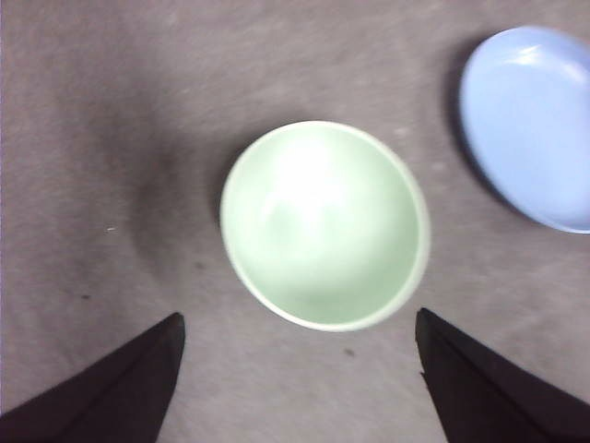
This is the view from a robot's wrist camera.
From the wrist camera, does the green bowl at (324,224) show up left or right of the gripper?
right

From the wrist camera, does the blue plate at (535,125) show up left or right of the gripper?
right

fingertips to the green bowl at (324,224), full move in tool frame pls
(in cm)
right 2 centimetres; down 4 centimetres; forward 19 centimetres

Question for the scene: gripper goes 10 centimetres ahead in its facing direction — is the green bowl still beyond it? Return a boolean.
true

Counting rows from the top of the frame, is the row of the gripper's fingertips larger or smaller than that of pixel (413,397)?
smaller

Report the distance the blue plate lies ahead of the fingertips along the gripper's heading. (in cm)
30 centimetres

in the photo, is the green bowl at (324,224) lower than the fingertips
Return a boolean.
false

